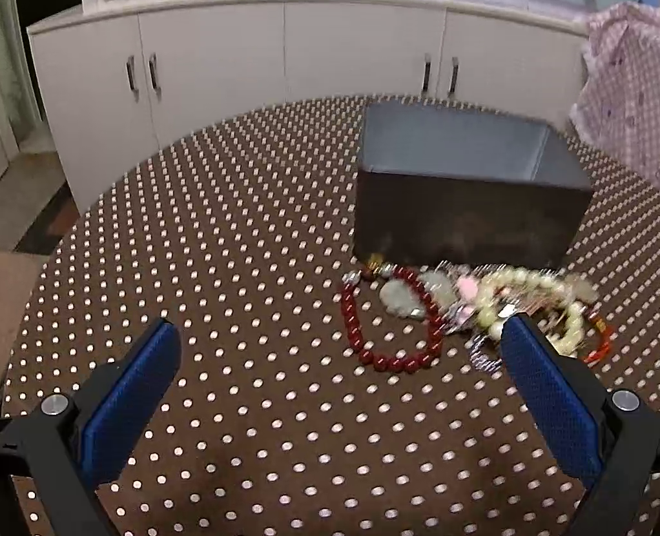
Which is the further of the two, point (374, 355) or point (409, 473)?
point (374, 355)

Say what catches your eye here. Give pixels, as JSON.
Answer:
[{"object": "red bracelet", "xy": [385, 332]}]

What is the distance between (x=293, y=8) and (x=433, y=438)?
871mm

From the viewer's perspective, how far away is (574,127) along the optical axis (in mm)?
890

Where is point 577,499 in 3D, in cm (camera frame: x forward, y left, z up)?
(13.3, -10.8, -11.0)

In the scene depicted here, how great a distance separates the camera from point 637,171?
0.682m

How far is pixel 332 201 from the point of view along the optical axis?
282 millimetres

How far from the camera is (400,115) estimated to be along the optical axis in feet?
0.797

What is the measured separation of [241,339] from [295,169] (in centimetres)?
16.1

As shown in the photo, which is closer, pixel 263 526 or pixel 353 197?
pixel 263 526

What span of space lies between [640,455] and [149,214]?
29.4cm

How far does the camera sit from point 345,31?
77.7 centimetres

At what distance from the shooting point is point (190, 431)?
16.2cm

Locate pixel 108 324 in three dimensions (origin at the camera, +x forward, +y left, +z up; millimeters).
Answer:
(199, 123, -35)

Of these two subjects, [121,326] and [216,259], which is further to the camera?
[216,259]

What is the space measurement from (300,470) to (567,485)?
0.392 feet

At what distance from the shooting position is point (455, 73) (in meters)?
0.833

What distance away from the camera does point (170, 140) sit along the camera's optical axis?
98.0 cm
